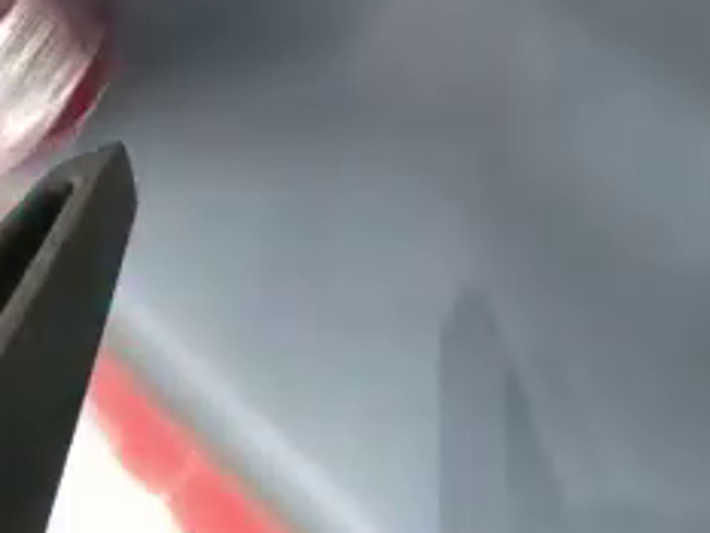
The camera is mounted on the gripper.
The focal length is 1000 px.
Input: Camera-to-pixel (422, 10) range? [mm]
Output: Close to 250 mm.
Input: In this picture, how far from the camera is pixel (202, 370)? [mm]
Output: Around 224 mm.
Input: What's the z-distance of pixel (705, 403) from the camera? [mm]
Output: The depth is 209 mm.
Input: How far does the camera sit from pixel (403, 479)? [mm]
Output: The camera is 210 mm from pixel (403, 479).
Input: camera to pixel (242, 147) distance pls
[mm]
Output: I'd estimate 242 mm.
